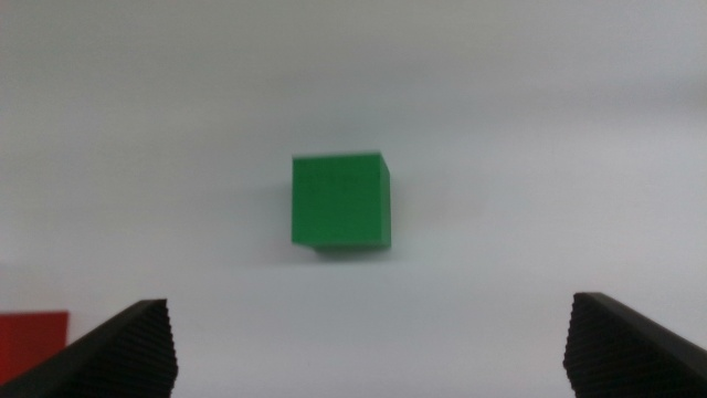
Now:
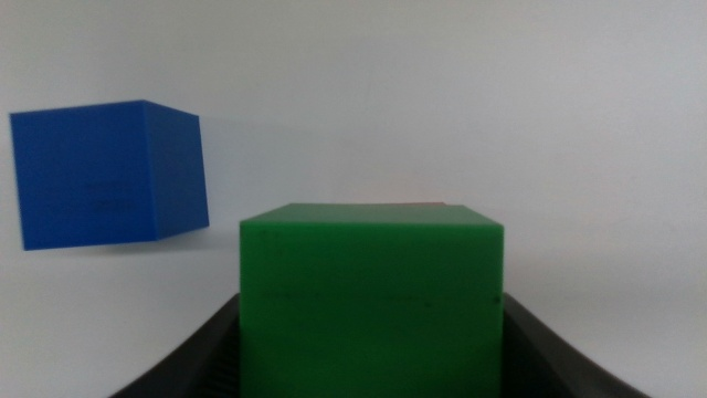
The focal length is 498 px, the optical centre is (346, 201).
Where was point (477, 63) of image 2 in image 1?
[111, 217]
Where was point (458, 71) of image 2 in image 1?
[101, 222]
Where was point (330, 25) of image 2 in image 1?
[36, 194]
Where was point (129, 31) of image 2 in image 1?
out of view
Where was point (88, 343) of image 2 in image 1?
out of view
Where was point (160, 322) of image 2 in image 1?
out of view
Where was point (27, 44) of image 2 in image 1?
out of view
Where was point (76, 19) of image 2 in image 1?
out of view
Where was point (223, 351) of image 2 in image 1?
on the gripper
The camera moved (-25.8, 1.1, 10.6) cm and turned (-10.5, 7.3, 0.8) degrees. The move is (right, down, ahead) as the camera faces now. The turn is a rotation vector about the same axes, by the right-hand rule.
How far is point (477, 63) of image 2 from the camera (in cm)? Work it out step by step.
Match in image 1: (111, 217)
Lens distortion: small
Without the rotation = (111, 217) rotated by (10.5, -7.3, -0.8) degrees = (24, 127)
Disparity in x = 24 - 477 = -453 px
Pixels from centre = 24 - 346 = -322 px
Depth = (focal length * move right - pixels from centre * move ahead) / disparity = (498 * (-25.8) - (-322) * 10.6) / (-453) = (-12848.4 - (-3413.2)) / (-453) = -9435.2 / (-453) = 20.8 cm
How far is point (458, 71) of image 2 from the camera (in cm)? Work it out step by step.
Match in image 1: (101, 222)
Lens distortion: small
Without the rotation = (101, 222) rotated by (10.5, -7.3, -0.8) degrees = (13, 132)
Disparity in x = 13 - 458 = -445 px
Pixels from centre = 13 - 346 = -333 px
Depth = (focal length * move right - pixels from centre * move ahead) / disparity = (498 * (-25.8) - (-333) * 10.6) / (-445) = (-12848.4 - (-3529.8)) / (-445) = -9318.6 / (-445) = 20.9 cm
